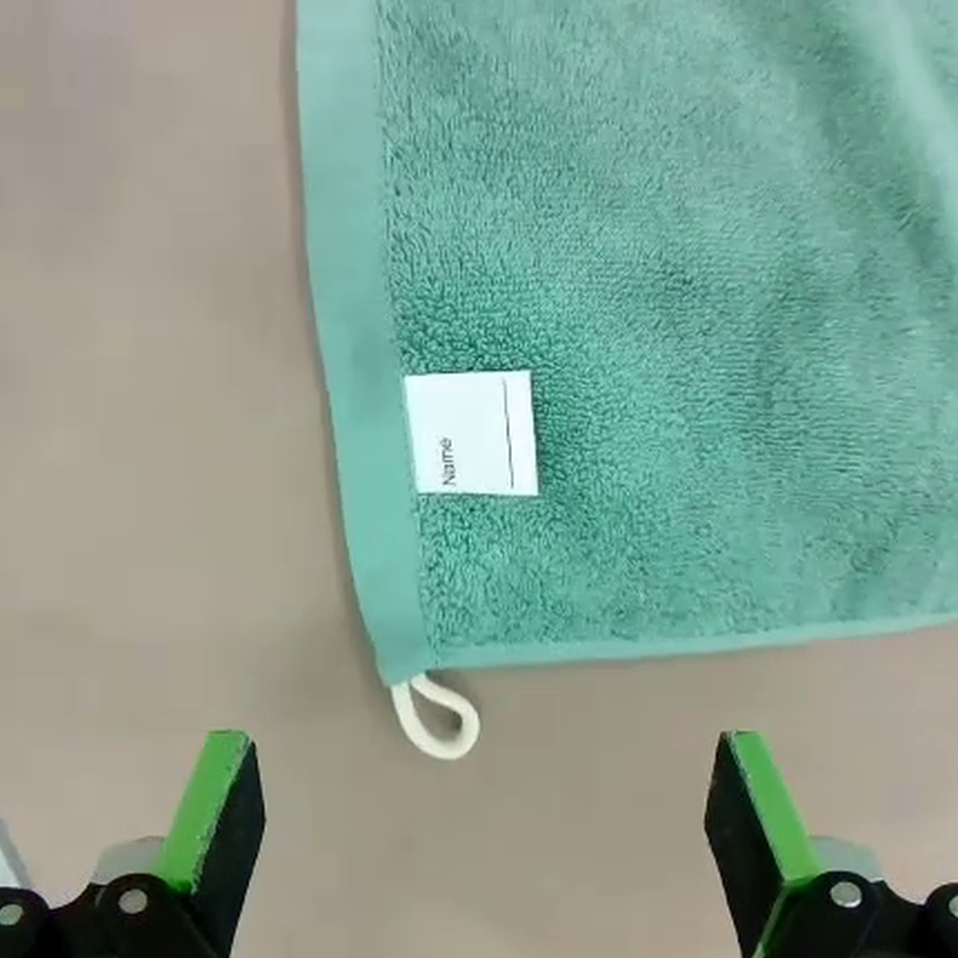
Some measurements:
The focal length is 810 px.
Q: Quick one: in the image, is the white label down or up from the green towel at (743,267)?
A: down
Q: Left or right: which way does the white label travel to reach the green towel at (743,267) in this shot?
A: right
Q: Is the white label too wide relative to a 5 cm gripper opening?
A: nope
